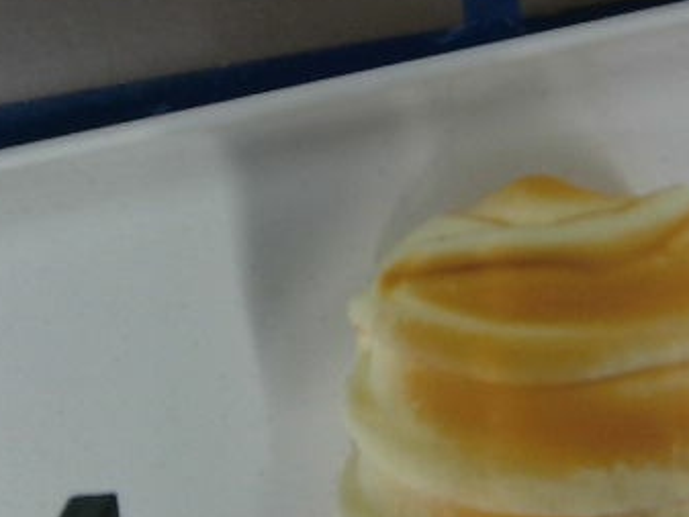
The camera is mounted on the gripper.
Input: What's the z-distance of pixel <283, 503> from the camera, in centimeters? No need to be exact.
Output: 19 cm
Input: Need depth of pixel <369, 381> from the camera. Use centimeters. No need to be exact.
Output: 16 cm
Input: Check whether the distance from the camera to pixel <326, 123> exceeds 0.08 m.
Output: Yes
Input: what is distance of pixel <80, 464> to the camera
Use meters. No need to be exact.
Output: 0.18 m
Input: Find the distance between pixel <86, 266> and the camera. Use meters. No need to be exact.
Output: 0.17 m
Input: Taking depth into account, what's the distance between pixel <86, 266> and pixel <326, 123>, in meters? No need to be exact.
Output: 0.05 m
